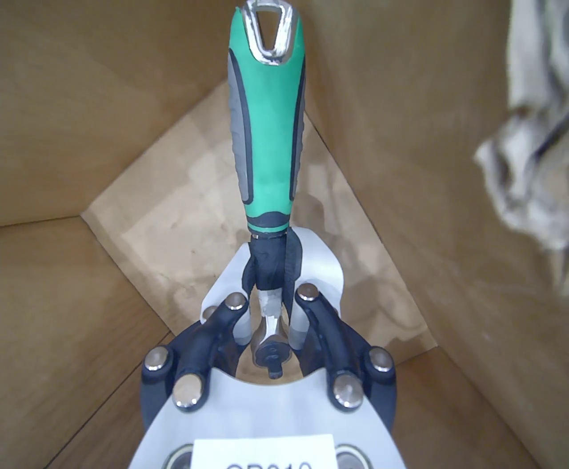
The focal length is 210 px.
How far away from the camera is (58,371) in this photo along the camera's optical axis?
0.139 metres

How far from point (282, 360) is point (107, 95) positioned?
0.565 feet

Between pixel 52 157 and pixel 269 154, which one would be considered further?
pixel 52 157

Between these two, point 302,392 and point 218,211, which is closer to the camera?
point 302,392

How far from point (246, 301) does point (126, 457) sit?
0.541 feet

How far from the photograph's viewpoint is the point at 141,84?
0.121m

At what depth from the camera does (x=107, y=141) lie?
14.1cm

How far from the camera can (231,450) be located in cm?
4.8

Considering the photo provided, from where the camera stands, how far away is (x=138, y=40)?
97 millimetres

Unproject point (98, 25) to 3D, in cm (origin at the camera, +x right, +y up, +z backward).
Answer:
(-7.3, 8.9, -7.9)

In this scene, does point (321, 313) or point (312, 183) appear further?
point (312, 183)

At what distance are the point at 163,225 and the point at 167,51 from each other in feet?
0.422

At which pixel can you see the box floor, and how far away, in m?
[186,230], 0.189 m

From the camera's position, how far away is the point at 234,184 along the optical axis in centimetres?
17.5

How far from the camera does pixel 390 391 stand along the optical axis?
6.2cm

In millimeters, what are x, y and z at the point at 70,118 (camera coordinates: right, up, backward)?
(-110, 64, -108)

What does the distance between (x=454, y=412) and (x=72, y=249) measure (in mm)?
326

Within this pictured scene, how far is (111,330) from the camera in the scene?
0.597ft
